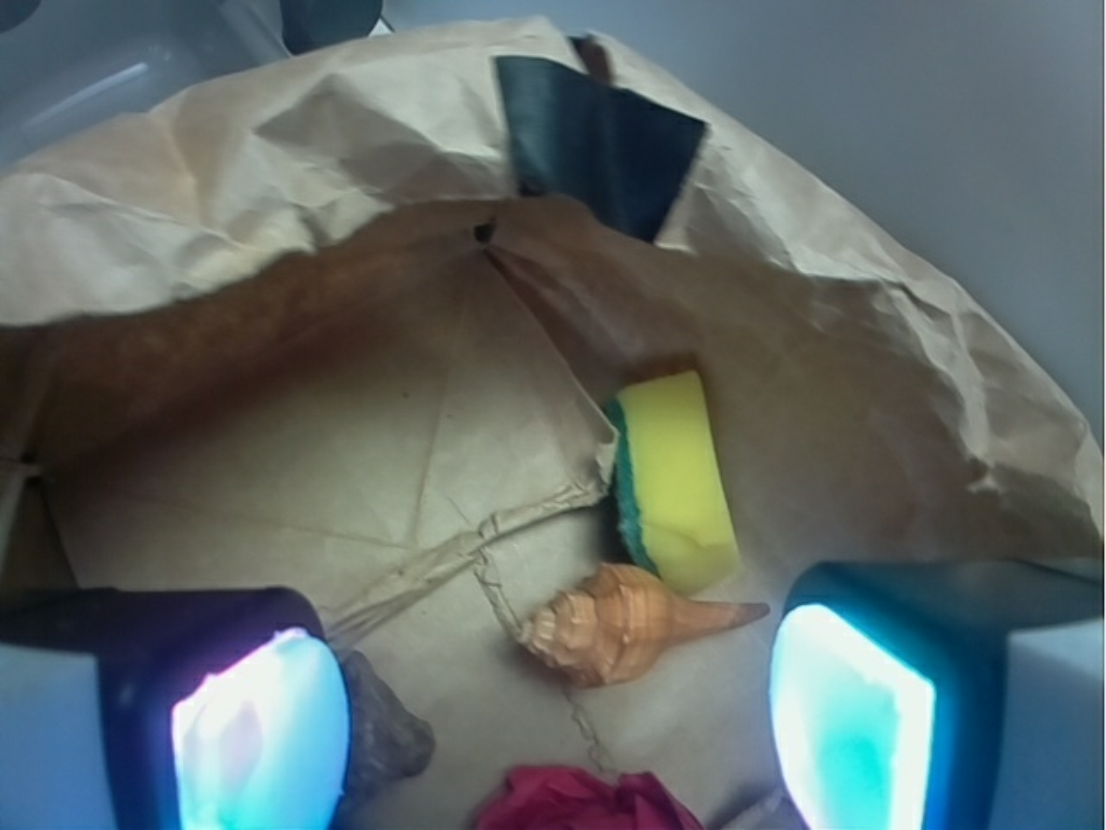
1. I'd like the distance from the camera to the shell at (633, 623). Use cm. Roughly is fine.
14cm.
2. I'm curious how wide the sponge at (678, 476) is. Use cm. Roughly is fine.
3cm.
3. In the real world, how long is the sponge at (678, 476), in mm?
64mm.
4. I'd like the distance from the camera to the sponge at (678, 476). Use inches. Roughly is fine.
6in.
